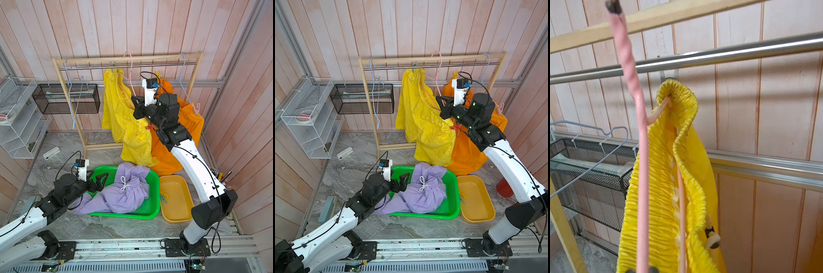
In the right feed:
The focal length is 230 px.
**The spot at pixel (x=660, y=9) to the spot at pixel (x=592, y=136), how far? I need it in cm.**
48.3

**Tell me if the spot at pixel (x=755, y=98) is farther away than the spot at pixel (x=660, y=9). Return a boolean.**
True

**Give an estimate of the distance between the spot at pixel (x=808, y=160) and the spot at pixel (x=755, y=98). I need it in cm.**
12.1

**How far from the camera would you say the spot at pixel (x=597, y=129) is? I need it in cm.**
58.5

**Need depth of the spot at pixel (x=808, y=160) from the camera. I need it in cm.**
39.4

**How far into the scene is the spot at pixel (x=601, y=138), counting from the camera? I need it in cm.**
56.6

**Range to the spot at pixel (x=592, y=136)? I need it in cm.**
57.6

**How far is it from the spot at pixel (x=597, y=129) over to the spot at pixel (x=771, y=14)? I need it in cm.**
44.9

